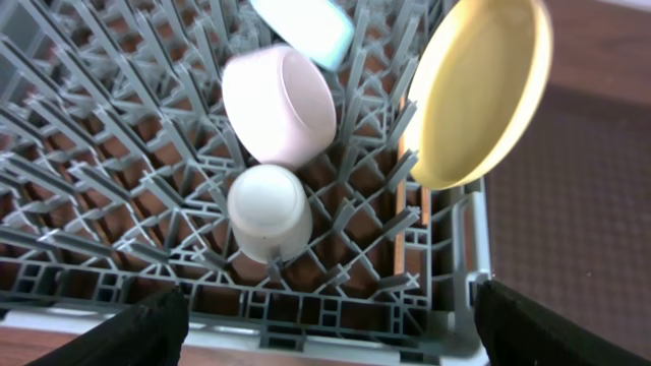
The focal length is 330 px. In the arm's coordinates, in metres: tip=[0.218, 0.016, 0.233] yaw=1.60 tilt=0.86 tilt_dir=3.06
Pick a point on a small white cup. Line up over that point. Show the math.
Small white cup: at (270, 212)
Spot straight below the gripper: (294, 314)
Gap right in the image ≈ -0.024 m
Gap up in the image ≈ 0.067 m
Image right, in the arm's axes = (cos(yaw), sin(yaw)) = (cos(1.60), sin(1.60)) = (-0.029, 1.000)
Image up, in the arm's axes = (-sin(yaw), cos(yaw)) = (-1.000, -0.029)
Move = gap right * image right + gap up * image up = -0.024 * (-0.029, 1.000) + 0.067 * (-1.000, -0.029) = (-0.066, -0.026) m
New position = tip + move = (0.218, 0.016) + (-0.066, -0.026) = (0.152, -0.010) m
Length of the move = sqrt((-0.066)^2 + (-0.026)^2) = 0.071 m
Lined up before moving (within 0.02 m)? 0.071 >= 0.02, so no
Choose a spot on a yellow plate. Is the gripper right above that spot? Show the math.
Yellow plate: at (482, 71)
Spot straight below the gripper: (294, 314)
Gap right in the image ≈ 0.157 m
Gap up in the image ≈ 0.208 m
Image right, in the arm's axes = (cos(yaw), sin(yaw)) = (cos(1.60), sin(1.60)) = (-0.029, 1.000)
Image up, in the arm's axes = (-sin(yaw), cos(yaw)) = (-1.000, -0.029)
Move = gap right * image right + gap up * image up = 0.157 * (-0.029, 1.000) + 0.208 * (-1.000, -0.029) = (-0.213, 0.151) m
New position = tip + move = (0.218, 0.016) + (-0.213, 0.151) = (0.005, 0.167) m
Length of the move = sqrt((-0.213)^2 + 0.151^2) = 0.261 m
Lined up (within 0.02 m)? 0.261 >= 0.02, so no
